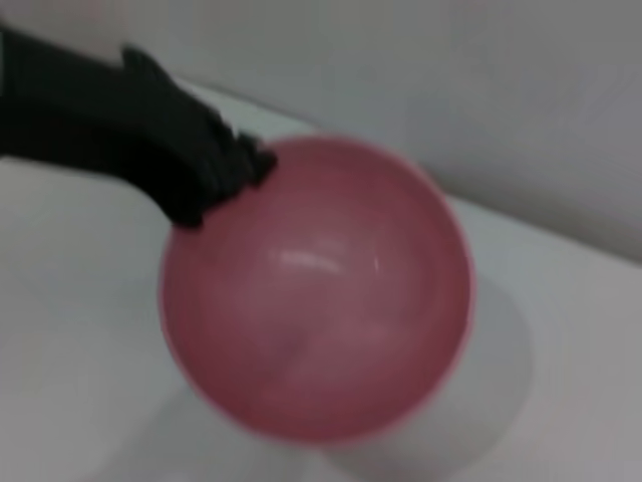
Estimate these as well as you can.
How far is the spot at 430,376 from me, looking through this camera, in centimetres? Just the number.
27.7
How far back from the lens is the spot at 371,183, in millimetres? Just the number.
315
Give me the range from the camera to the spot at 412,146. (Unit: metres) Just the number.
0.494
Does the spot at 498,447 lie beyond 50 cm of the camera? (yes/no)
no
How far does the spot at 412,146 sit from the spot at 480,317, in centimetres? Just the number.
17.7
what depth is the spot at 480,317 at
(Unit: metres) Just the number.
0.370
